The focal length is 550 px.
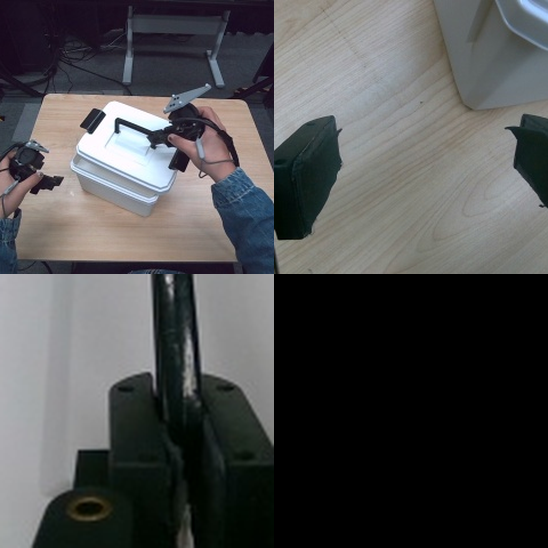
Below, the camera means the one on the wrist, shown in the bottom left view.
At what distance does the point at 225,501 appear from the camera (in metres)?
0.075

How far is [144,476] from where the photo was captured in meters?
0.076

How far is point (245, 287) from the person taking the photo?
179mm

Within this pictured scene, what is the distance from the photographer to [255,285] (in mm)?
179

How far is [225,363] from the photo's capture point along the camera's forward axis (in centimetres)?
16.7

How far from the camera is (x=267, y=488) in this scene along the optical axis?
74mm

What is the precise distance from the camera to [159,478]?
76 millimetres
